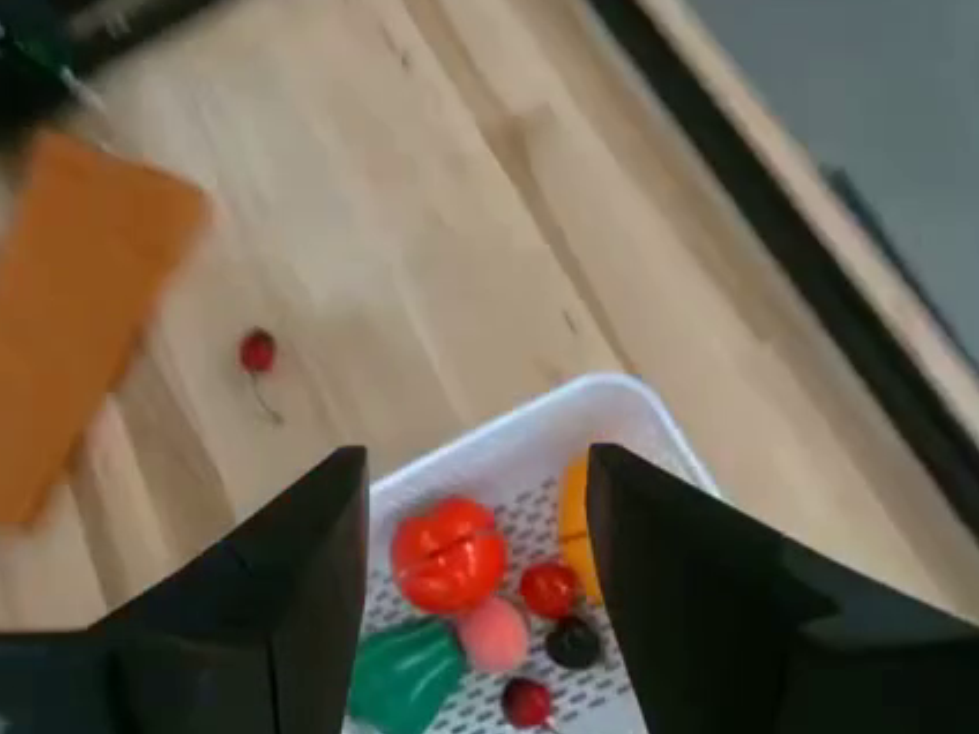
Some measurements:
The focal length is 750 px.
In the approach direction, what's the distance between the fingertips and the red tomato seen at column 449, row 552 in metres?
Answer:
0.19
What vertical jog, in the gripper's own frame, puts the fingertips in line with the red tomato seen at column 449, row 552 in metres?
Answer:
0.15 down
